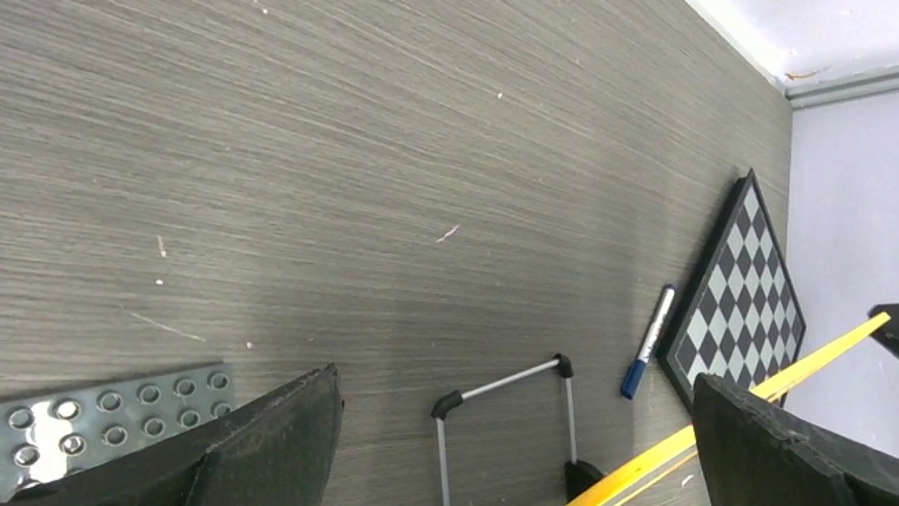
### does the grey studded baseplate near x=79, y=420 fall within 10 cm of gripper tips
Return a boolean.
false

